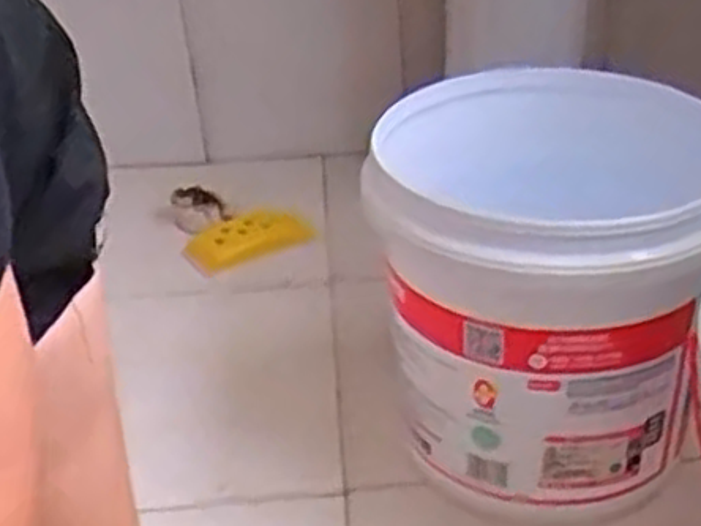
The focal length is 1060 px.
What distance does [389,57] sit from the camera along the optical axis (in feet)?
4.173

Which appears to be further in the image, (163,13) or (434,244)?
(163,13)

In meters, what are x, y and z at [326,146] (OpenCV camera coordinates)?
(-0.030, -0.143, 1.305)

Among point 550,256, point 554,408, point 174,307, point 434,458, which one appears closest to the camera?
point 550,256

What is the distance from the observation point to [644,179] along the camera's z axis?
0.839 meters

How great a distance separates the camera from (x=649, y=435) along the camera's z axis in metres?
0.733

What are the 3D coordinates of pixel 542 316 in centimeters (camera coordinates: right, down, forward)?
(12.1, 3.4, 66.6)

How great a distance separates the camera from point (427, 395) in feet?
2.518

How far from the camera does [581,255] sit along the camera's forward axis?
2.084 ft

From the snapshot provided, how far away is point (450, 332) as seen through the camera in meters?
0.711

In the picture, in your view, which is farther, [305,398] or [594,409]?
[305,398]

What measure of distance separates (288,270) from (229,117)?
10.93 inches

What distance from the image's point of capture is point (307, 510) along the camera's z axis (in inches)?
31.63

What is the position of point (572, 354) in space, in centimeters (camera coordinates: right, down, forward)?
(14.4, 6.0, 68.5)

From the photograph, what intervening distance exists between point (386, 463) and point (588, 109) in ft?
1.467

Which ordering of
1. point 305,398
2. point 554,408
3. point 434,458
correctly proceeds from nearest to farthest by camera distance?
point 554,408, point 434,458, point 305,398

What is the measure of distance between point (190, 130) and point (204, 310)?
32.0cm

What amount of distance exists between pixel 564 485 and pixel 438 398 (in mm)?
109

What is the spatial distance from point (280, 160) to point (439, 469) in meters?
0.600

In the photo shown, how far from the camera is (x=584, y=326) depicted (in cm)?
67.1

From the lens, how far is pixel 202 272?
3.733ft

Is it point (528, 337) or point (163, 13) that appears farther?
point (163, 13)
